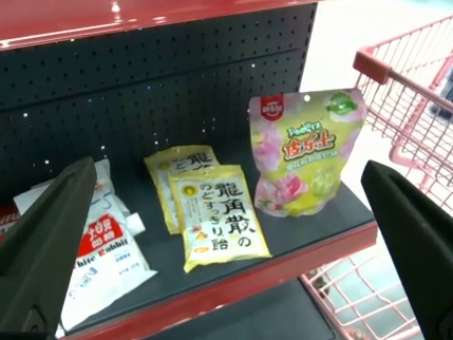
**distance from camera to the white bag at <96, 259> (inches)? Roughly is fine. Answer in a sentence.**
Its depth is about 19 inches.

**Hey, how wide's the pink-green bag at <306, 149> (inches)? Roughly is fine. Tell me briefly.**
Approximately 6 inches.

**Estimate depth: the pink-green bag at <306, 149>. Use inches. Roughly is fine. Tell me briefly.**
Maybe 20 inches.

